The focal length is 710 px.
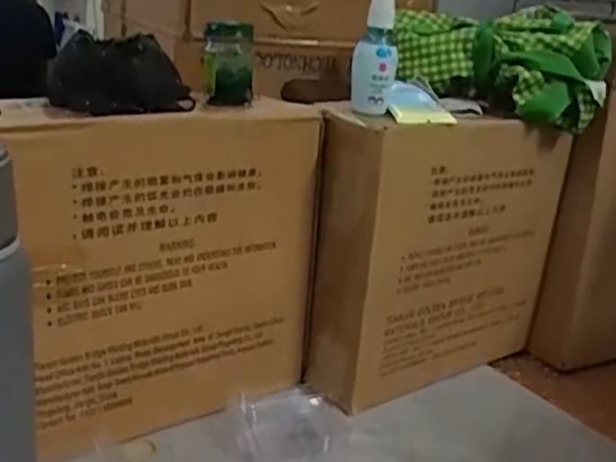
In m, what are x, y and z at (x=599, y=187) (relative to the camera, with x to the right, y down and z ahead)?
(0.309, -0.046, 0.744)

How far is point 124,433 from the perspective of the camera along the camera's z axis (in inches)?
23.57

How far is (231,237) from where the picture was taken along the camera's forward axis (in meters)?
0.600

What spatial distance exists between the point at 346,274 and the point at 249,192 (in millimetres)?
114

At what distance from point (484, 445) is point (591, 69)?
37.1 centimetres

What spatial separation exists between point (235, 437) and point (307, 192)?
221mm

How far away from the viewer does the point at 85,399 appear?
0.568 meters

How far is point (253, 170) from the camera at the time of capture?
23.66 inches

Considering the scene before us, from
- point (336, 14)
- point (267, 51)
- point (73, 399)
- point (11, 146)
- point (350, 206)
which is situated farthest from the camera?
point (336, 14)

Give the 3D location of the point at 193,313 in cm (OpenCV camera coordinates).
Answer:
(-9.8, 7.1, 60.5)

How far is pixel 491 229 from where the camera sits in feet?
2.347

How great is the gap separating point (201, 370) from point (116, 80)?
262 millimetres

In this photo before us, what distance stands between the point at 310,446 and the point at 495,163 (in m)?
0.324

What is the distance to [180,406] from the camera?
0.622 m

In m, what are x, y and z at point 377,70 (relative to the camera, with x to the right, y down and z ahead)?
(0.061, -0.141, 0.619)

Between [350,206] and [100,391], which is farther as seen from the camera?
[350,206]

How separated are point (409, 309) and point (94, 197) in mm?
312

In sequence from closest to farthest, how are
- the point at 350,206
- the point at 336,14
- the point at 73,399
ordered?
1. the point at 73,399
2. the point at 350,206
3. the point at 336,14

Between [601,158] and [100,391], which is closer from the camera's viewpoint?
[100,391]

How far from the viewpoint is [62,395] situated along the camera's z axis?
1.821 ft

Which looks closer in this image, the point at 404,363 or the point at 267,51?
the point at 404,363

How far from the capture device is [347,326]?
64.9 centimetres

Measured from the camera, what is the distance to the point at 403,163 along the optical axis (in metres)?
0.602
